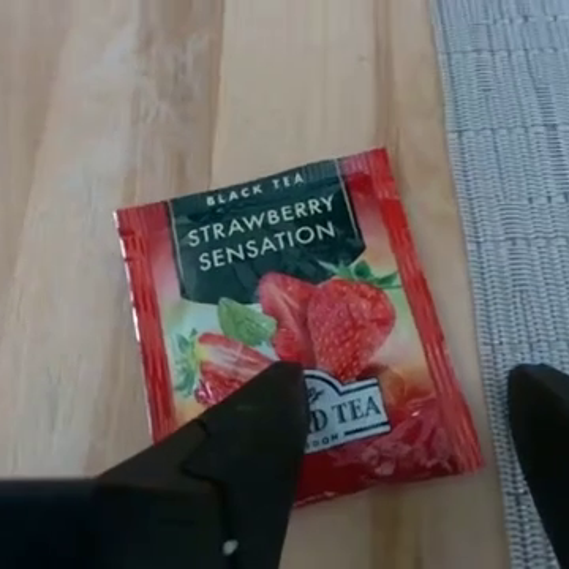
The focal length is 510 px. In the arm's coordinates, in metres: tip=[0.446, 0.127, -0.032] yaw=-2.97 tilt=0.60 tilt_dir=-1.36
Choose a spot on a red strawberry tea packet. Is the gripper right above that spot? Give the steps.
Red strawberry tea packet: at (299, 323)
Where the gripper would land: (408, 371)
Gap right in the image ≈ -0.024 m
Gap up in the image ≈ 0.010 m
Image right, in the arm's axes = (cos(yaw), sin(yaw)) = (cos(-2.97), sin(-2.97)) = (-0.985, -0.171)
Image up, in the arm's axes = (-sin(yaw), cos(yaw)) = (0.171, -0.985)
Move = gap right × image right + gap up × image up = -0.024 × (-0.985, -0.171) + 0.010 × (0.171, -0.985) = (0.025, -0.006) m
New position = tip + move = (0.446, 0.127) + (0.025, -0.006) = (0.471, 0.121) m
Distance to move = √(0.025² + (-0.006)²) = 0.026 m
Lined up (within 0.02 m)? 0.026 ≥ 0.02, so no
